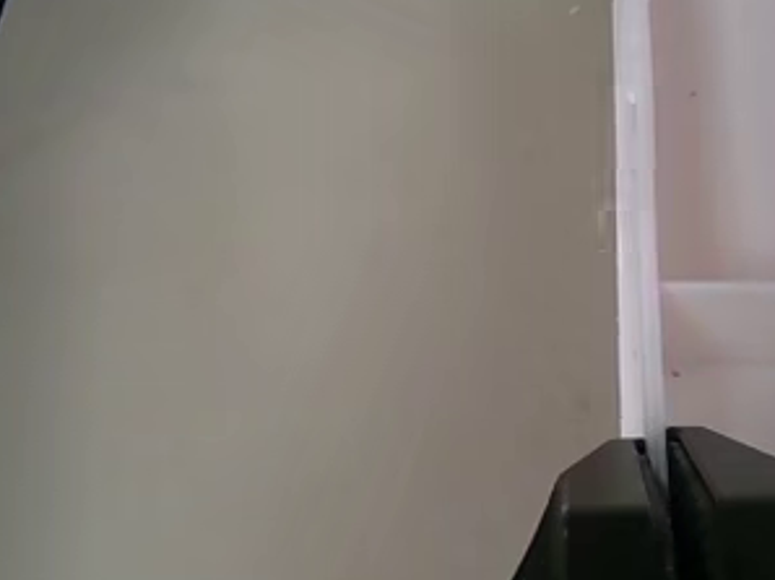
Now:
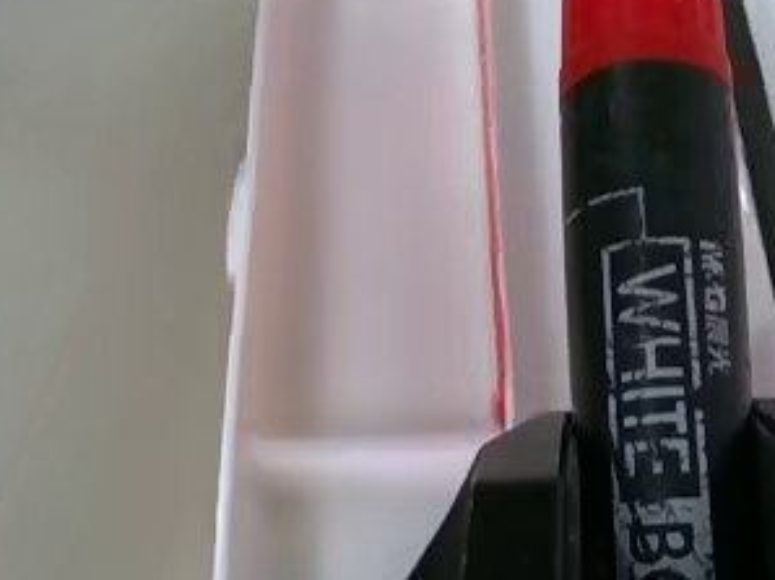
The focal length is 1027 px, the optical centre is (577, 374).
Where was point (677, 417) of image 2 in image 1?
out of view
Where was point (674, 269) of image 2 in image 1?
out of view
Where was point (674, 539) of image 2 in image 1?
out of view
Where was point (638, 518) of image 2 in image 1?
moved
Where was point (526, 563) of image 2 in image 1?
on the gripper
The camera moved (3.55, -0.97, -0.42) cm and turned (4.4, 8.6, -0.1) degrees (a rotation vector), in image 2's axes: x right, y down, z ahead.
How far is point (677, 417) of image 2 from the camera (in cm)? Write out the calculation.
Same point in image 1: out of view, so can't triangulate
Depth by eye ≈ 8.7 cm
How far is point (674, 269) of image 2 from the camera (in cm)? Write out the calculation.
Same point in image 1: out of view, so can't triangulate
Depth by eye ≈ 9.2 cm
